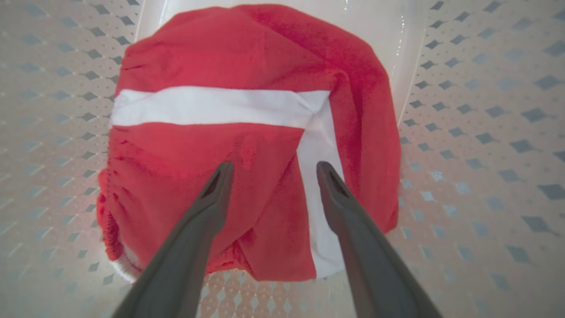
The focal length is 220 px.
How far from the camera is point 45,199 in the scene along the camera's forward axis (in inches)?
4.73

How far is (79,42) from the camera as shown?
11.3cm

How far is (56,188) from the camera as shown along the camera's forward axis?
0.126m

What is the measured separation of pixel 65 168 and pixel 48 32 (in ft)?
0.262

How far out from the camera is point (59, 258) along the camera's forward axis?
0.121 m

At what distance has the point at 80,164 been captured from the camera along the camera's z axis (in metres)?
0.138

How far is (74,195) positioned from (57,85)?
7.2cm

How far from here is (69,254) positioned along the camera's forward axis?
125mm

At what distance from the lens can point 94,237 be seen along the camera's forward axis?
0.142 m

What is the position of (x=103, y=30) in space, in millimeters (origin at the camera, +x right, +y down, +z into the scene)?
(-107, -73, 122)

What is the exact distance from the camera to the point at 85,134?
0.137 metres

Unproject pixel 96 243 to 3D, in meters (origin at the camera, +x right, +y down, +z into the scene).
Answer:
(-0.127, 0.062, 0.141)

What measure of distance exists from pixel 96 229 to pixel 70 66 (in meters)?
0.108

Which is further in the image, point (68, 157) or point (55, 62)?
point (68, 157)

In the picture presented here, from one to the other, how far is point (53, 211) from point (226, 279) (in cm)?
12.1

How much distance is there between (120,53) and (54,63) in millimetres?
40

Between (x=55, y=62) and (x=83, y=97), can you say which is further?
(x=83, y=97)

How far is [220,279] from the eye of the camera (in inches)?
6.28

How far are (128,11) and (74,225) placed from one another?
14.4 centimetres

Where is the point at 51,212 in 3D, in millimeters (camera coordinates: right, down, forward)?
(-141, 36, 123)
